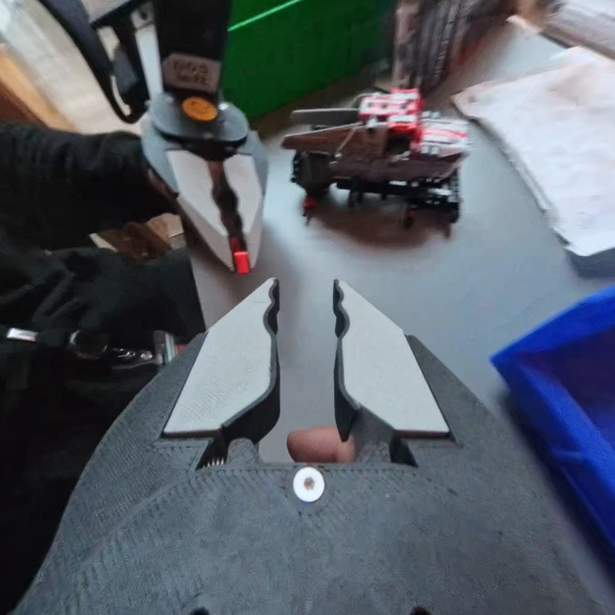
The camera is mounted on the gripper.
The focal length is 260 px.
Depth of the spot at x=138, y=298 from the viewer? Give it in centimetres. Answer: 28.7cm.
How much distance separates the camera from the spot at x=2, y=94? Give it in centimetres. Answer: 63.3cm.
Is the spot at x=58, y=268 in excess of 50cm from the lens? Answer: Nope.
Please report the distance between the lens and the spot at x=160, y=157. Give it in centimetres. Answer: 18.8cm.
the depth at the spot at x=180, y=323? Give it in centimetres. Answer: 36.0cm.
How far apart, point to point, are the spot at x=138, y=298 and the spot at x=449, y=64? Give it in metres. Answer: 0.509m.
